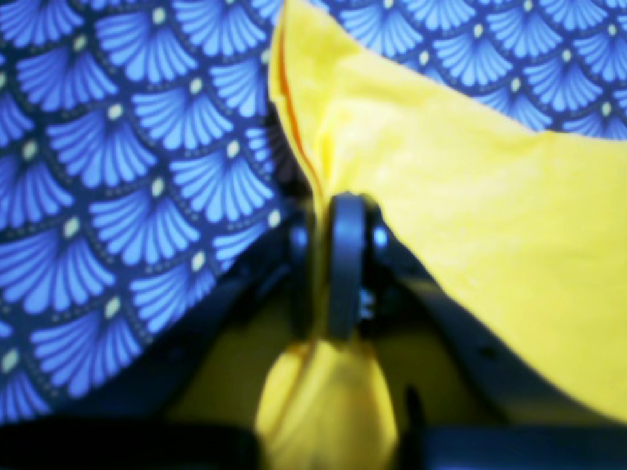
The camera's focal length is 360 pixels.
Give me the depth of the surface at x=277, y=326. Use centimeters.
Around 9.4 centimeters
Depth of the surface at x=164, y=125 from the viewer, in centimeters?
Around 12.3 centimeters
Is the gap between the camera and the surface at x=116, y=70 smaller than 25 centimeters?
Yes
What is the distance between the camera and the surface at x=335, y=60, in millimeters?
Around 123 millimeters
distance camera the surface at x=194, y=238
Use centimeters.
Around 11.7 centimeters
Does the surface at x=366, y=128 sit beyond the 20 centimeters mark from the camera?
No
